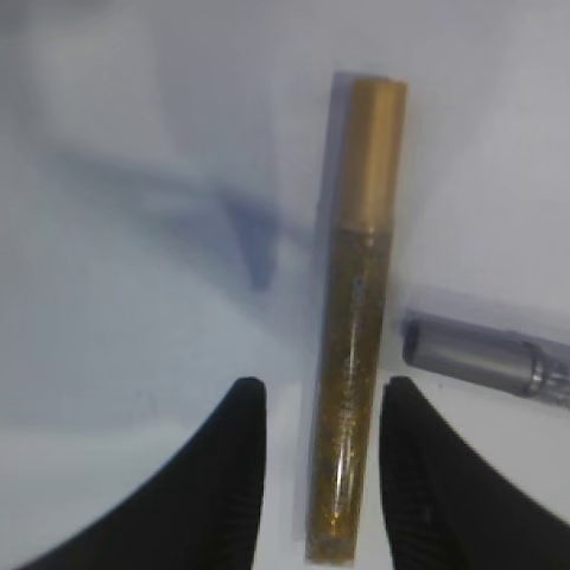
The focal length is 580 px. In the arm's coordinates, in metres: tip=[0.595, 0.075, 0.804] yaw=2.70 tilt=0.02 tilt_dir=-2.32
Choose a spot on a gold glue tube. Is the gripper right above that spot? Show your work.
Gold glue tube: pixel (361, 238)
Where the gripper would land: (321, 353)
Error right in the picture ≈ 0.009 m
Error up in the picture ≈ 0.031 m
Picture right, in the arm's axes = (cos(yaw), sin(yaw)) = (cos(2.70), sin(2.70)) = (-0.904, 0.427)
Picture up, in the arm's axes = (-sin(yaw), cos(yaw)) = (-0.427, -0.904)
Move = error right × picture right + error up × picture up = 0.009 × (-0.904, 0.427) + 0.031 × (-0.427, -0.904) = (-0.021, -0.024) m
New position = tip + move = (0.595, 0.075) + (-0.021, -0.024) = (0.574, 0.051) m
Distance to move = √((-0.021)² + (-0.024)²) = 0.032 m
Lined up (within 0.02 m)? 0.032 ≥ 0.02, so no
